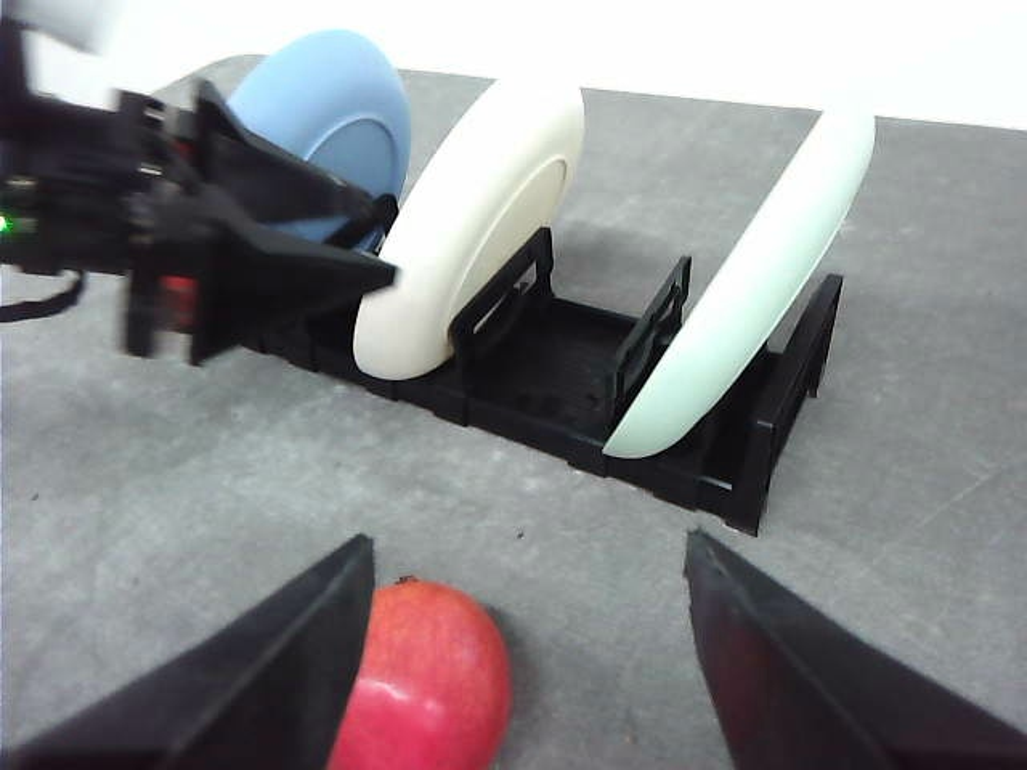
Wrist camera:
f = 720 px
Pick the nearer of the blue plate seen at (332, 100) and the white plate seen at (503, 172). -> It's the white plate.
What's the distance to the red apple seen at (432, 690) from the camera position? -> Its depth is about 251 mm.
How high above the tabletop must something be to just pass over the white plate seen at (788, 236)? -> Its top is 186 mm up.
